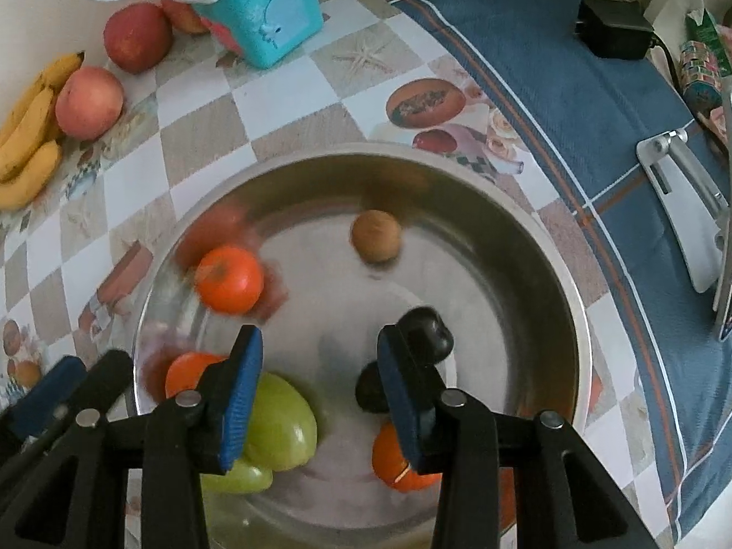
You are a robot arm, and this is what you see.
(1) If you flipped this picture across its horizontal axis, on which side of the small round tan fruit at <375, 235> would the orange at <230, 272> be: right or left?
Solution: Left
(2) Looking through the camera, which side of the dark fruit at <428, 337> does the orange at <230, 272> sit on, right or left?
Solution: Left
